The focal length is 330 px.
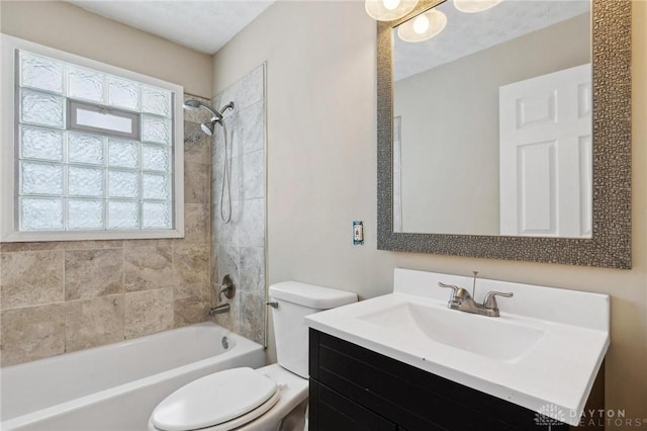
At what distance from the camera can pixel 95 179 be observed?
2.14 metres

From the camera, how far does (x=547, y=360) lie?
2.39 ft

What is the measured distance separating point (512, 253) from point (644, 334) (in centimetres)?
35

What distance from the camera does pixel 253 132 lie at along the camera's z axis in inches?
86.2

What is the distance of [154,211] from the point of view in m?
2.38

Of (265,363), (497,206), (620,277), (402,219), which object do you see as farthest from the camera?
(265,363)

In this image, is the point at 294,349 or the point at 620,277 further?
the point at 294,349

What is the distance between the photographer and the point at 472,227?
1.14 m

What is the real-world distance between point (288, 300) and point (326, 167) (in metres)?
0.69

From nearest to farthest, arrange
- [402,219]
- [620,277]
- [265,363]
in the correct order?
[620,277] < [402,219] < [265,363]

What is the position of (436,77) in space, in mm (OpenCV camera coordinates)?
(438, -536, 1269)

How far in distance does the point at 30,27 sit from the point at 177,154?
104cm

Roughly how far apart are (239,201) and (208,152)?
0.64m

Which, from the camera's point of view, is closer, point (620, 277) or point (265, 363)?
point (620, 277)

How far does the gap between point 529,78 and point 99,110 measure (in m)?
2.42

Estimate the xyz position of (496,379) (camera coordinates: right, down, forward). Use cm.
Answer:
(33, 32, 63)

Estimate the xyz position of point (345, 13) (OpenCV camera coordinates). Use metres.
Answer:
(0.11, -0.98, 1.58)

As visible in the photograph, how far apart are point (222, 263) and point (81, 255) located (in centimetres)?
87

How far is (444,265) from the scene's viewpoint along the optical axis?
1.22 metres

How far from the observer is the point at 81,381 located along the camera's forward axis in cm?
195

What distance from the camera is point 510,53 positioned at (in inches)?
42.6

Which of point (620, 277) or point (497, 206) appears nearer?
point (620, 277)

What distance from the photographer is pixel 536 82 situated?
1.01 meters
